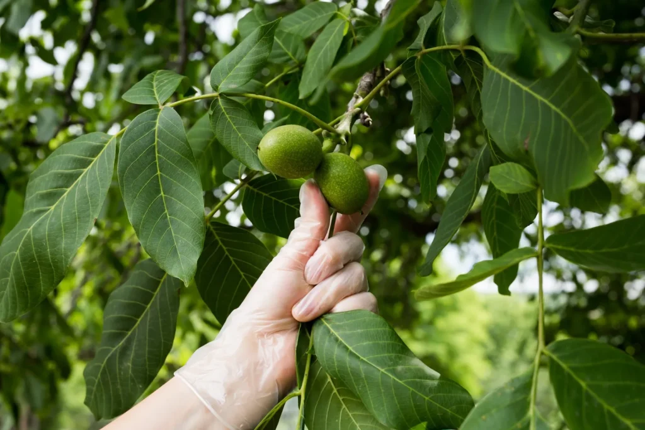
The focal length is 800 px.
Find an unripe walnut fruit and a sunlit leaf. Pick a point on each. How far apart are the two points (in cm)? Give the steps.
Unripe walnut fruit: pixel (290, 152), depth ≈ 55.9 cm
Sunlit leaf: pixel (163, 190), depth ≈ 57.0 cm
Gap across the image ≈ 9.5 cm
Depth gap = 57.0 - 55.9 = 1.1 cm
Straight-line distance = sqrt(gap across the image^2 + depth gap^2) = sqrt(9.5^2 + 1.1^2) = 9.6 cm
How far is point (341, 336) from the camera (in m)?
0.53
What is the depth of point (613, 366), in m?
0.44
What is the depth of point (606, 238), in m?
0.47
